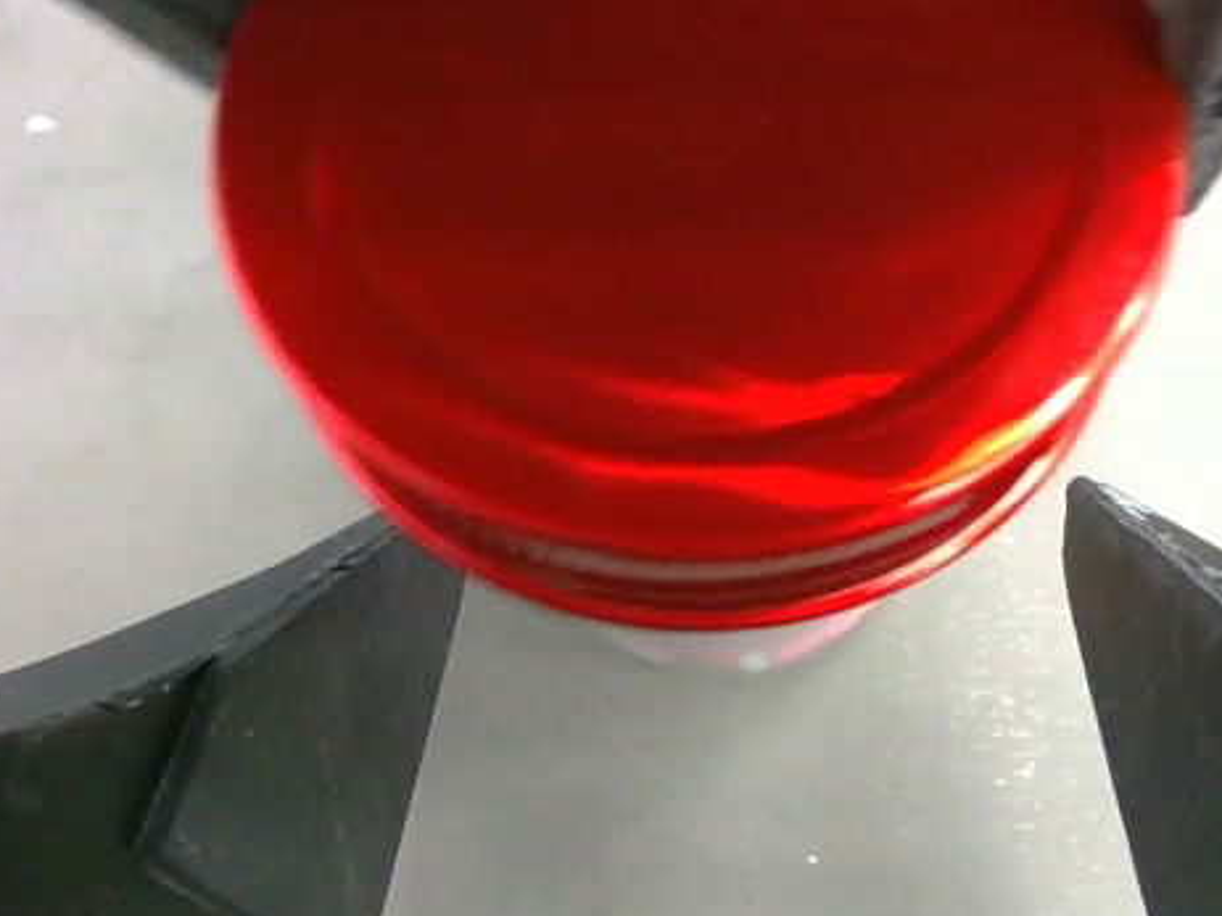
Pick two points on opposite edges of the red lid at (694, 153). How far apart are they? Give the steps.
Physical size ~ 6.1 cm
Edges: (217, 153), (1181, 153)
Size in the image = 1181 - 217 = 964 px
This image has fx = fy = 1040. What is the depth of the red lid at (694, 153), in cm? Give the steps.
Distance from the camera = focal length * physical size / size in the image = 1040 * 6.1 / 964 = 6.6 cm
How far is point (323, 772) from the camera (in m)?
0.104
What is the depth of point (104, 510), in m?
0.219
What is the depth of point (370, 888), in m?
0.116
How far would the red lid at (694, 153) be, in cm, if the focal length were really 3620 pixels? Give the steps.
Distance from the camera = focal length * physical size / size in the image = 3620 * 6.1 / 964 = 22.9 cm
